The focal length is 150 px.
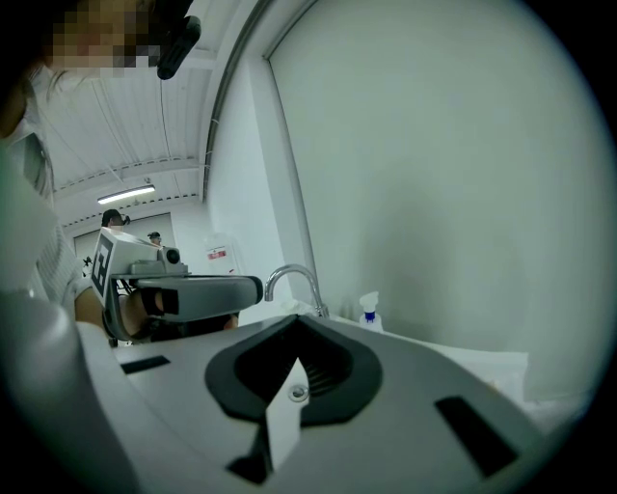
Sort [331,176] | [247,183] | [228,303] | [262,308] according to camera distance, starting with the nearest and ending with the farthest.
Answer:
[228,303] < [331,176] < [262,308] < [247,183]

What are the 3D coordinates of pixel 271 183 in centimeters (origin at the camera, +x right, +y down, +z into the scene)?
(-16.4, -28.4, 63.2)

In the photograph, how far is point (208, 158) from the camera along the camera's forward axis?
204.6 centimetres

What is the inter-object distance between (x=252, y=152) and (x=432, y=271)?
95.6cm

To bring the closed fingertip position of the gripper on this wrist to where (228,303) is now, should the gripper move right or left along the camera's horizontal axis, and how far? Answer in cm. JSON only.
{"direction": "left", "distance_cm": 4.8}

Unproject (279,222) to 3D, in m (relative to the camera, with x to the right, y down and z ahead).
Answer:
(-0.126, -0.104, 0.648)

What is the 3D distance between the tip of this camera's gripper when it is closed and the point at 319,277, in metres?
0.633

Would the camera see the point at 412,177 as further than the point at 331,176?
No

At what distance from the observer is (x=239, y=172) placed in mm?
905

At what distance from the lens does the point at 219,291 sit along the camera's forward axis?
0.091 meters

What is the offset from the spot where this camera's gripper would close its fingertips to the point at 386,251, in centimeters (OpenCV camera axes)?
(26.8, -3.3, 33.8)

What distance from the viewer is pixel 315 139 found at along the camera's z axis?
559 millimetres

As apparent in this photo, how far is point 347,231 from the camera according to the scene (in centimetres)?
54.6

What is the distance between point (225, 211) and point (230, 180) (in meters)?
0.534

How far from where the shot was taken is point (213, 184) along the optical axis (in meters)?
2.021

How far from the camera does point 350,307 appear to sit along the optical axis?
0.600m

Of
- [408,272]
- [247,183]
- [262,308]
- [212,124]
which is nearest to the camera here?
[408,272]

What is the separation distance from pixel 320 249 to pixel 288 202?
0.901 feet

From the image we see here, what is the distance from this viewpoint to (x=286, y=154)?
27.14 inches

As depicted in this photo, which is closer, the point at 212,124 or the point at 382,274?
the point at 382,274

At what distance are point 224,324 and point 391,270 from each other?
1.584 ft

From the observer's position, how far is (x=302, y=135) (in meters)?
0.612

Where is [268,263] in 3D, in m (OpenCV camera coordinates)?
(-0.215, 0.103, 0.794)

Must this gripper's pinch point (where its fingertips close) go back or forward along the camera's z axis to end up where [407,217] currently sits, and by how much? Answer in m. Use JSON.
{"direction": "forward", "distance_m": 0.266}

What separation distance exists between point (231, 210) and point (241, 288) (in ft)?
4.516

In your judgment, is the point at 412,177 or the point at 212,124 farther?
the point at 212,124

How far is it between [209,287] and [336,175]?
0.564 metres
